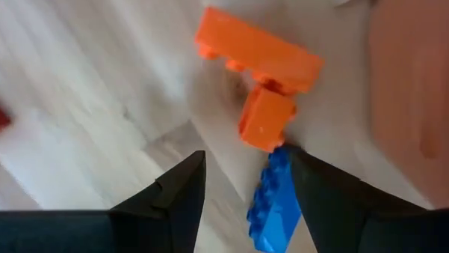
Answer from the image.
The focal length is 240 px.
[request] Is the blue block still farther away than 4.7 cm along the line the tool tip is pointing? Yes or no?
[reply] No.
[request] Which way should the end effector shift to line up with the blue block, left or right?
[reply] Right, no doubt.
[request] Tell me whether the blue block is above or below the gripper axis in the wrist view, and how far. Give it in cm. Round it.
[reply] You need 5 cm down.
